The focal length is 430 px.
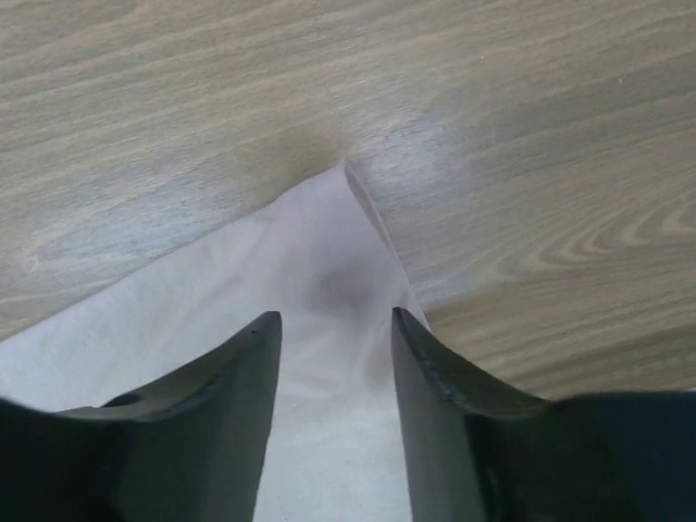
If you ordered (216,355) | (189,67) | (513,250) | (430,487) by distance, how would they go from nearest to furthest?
(430,487) < (216,355) < (189,67) < (513,250)

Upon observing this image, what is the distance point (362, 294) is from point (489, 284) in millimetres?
65

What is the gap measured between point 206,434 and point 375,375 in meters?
0.160

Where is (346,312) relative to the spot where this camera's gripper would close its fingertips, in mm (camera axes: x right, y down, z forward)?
(3, 5, 68)

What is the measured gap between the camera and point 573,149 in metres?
0.209

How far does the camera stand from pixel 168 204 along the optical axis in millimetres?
202

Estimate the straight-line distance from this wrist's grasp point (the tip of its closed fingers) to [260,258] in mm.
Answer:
75

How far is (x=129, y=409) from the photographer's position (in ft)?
0.216

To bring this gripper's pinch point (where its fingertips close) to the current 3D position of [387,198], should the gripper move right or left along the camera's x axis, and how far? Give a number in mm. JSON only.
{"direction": "right", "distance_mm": 23}

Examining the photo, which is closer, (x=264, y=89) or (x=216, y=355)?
(x=216, y=355)

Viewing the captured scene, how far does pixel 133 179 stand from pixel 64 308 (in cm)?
7.3

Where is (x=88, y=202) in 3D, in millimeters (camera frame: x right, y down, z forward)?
(-123, -29, 200)

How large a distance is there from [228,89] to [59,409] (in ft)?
0.600

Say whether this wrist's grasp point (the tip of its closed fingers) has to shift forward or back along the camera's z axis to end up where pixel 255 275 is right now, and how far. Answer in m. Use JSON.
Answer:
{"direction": "forward", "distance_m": 0.062}

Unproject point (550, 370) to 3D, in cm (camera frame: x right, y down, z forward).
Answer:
(10.8, 5.7, 23.1)

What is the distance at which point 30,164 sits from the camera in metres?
0.195

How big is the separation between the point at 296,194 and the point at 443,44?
0.317 ft

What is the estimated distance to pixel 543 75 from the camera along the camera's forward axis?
20.1 cm

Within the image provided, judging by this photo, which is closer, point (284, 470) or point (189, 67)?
point (189, 67)

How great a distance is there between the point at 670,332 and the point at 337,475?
0.648 ft

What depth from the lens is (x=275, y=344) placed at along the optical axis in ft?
0.441

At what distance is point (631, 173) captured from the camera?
8.38 inches

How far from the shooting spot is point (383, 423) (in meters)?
0.231

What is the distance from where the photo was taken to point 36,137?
0.193 meters

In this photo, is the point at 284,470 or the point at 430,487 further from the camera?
the point at 284,470

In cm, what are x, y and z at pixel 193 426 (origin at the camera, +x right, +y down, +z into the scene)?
(-2.5, 2.6, 6.7)

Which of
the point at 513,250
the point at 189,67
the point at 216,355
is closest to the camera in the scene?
the point at 216,355
